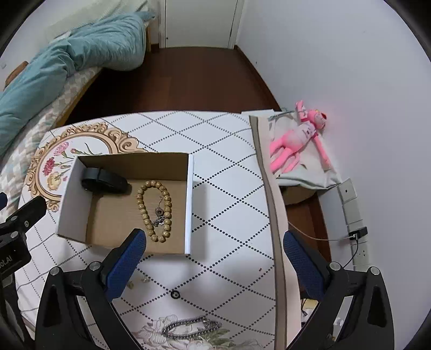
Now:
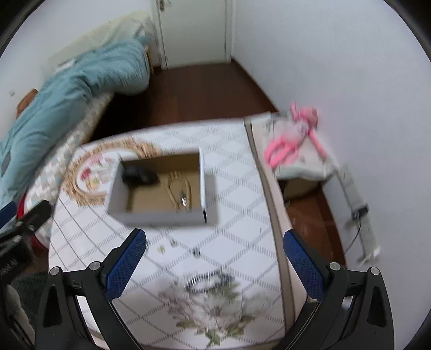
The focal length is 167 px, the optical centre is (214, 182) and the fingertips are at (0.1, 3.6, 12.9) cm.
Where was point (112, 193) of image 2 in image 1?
[64, 201]
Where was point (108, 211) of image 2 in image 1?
[59, 226]
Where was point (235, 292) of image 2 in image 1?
[222, 338]
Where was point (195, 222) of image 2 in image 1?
[175, 252]
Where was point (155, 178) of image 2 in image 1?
[126, 185]
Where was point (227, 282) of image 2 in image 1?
[213, 329]
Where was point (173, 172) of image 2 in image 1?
[150, 179]
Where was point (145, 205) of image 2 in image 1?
[109, 222]
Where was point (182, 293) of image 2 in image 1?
[158, 337]
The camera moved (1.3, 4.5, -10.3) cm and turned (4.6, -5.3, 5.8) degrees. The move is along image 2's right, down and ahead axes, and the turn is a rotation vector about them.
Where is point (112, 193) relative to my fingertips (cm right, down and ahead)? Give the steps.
In image 1: (64, 201)
Lens distortion: too large to triangulate
Depth ~ 27.0 cm
Right of the camera ~ -19.2 cm
Down from the camera ~ 2.0 cm
Offset = (right, down, depth) - fingertips = (-19.2, 2.0, 27.0) - (0.1, 3.6, 12.9) = (-19.3, -1.6, 14.1) cm
Would the fingertips close on that exact spot? no
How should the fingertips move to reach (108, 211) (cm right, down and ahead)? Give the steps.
In image 1: (59, 226)
Lens distortion: too large to triangulate
Depth ~ 25.1 cm
Right of the camera ~ -18.9 cm
Down from the camera ~ 5.2 cm
Offset = (right, down, depth) - fingertips = (-18.9, 5.2, 25.1) - (0.1, 3.6, 12.9) = (-19.0, 1.6, 12.2) cm
Would the fingertips close on that exact spot? no
